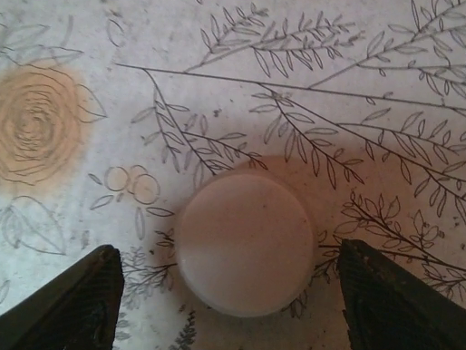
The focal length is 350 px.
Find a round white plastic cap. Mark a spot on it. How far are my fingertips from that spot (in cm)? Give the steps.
Where the fingertips would meet: pixel (230, 260), depth ≈ 9.6 cm
Round white plastic cap: pixel (245, 229), depth ≈ 9.3 cm
Ahead = object depth - fingertip depth = 9.3 - 9.6 = -0.3 cm
Right of the fingertips ≈ 0.4 cm
Down from the fingertips ≈ -0.9 cm
Distance = √(ahead² + right² + down²) = √((-0.3)² + 0.4² + (-0.9)²) = 1.0 cm
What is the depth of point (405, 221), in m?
0.100
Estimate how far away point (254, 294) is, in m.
0.091
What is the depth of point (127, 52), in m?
0.119
